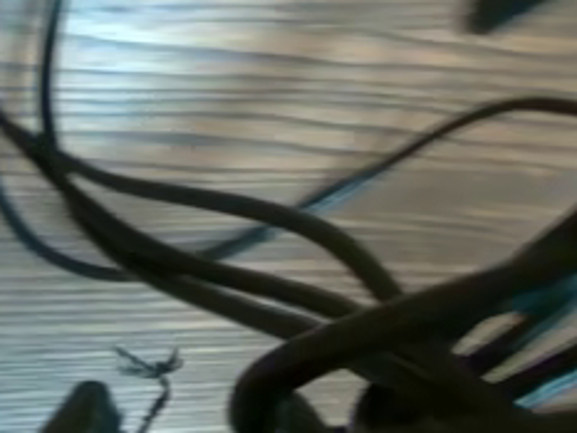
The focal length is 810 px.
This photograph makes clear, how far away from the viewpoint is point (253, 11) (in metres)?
0.280

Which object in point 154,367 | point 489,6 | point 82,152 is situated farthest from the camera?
point 489,6

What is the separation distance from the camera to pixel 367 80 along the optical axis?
300 mm

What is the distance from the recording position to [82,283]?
0.902ft

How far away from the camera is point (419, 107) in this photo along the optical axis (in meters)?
0.309

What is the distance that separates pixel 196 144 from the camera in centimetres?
28.1

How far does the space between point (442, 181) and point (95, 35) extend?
14.3 cm

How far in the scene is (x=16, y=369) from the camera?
0.272 m

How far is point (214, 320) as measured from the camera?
0.967 ft

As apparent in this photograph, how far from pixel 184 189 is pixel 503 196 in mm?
129

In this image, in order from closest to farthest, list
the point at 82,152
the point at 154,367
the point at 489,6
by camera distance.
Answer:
the point at 82,152
the point at 154,367
the point at 489,6

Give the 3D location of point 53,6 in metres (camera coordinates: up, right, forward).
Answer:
(0.070, -0.078, 0.255)

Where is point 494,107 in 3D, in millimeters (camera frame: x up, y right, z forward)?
(43, 79, 321)

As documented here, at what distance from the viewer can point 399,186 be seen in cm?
31.2

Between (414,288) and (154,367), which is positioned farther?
(414,288)

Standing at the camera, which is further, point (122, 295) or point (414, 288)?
point (414, 288)

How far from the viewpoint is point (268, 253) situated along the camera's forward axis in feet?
0.976

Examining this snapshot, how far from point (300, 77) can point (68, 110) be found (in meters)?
0.084

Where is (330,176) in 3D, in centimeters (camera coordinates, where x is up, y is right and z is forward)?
(1.5, 1.5, 30.1)

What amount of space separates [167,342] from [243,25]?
0.116 metres

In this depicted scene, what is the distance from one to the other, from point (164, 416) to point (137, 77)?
0.122 meters

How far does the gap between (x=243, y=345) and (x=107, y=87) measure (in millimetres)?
106
